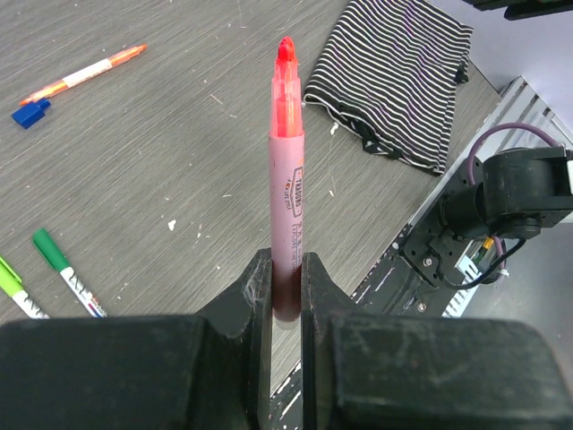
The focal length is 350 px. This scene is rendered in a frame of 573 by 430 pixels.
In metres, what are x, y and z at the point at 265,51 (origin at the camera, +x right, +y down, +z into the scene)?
(-0.027, -0.205, 0.434)

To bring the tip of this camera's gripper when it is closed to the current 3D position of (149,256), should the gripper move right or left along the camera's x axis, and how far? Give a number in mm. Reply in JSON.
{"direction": "left", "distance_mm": 130}

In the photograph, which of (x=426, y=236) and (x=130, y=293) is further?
(x=426, y=236)

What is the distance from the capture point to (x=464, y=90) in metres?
0.536

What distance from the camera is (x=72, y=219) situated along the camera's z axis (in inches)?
12.72

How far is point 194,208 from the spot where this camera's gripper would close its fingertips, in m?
0.234

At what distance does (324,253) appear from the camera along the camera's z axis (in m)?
0.398

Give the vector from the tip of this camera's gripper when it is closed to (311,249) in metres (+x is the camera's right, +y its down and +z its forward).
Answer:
(0.029, 0.020, 0.244)

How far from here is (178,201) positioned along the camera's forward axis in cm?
35.8

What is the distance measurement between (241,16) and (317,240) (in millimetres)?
293

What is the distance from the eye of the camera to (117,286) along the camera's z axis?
32.3 cm

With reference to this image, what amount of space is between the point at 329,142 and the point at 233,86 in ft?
0.434

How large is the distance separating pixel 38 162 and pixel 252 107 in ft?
0.737

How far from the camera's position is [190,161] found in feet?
1.219

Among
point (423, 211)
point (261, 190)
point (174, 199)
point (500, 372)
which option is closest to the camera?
point (500, 372)

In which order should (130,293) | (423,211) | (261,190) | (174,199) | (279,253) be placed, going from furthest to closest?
(423,211), (261,190), (174,199), (130,293), (279,253)

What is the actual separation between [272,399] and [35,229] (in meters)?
0.273

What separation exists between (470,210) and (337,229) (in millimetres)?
156

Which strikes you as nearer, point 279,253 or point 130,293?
point 279,253

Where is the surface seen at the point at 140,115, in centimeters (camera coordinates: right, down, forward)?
(-15.4, -10.6, 36.6)

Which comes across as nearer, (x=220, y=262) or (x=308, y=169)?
(x=220, y=262)

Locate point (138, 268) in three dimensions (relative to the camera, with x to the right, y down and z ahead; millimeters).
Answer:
(-141, 49, 332)

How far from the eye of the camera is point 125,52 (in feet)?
1.214

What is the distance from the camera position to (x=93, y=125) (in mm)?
348

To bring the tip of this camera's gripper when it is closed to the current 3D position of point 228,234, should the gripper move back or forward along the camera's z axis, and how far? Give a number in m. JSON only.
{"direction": "forward", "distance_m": 0.218}

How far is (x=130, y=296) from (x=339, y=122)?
311mm

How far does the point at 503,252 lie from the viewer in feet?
1.587
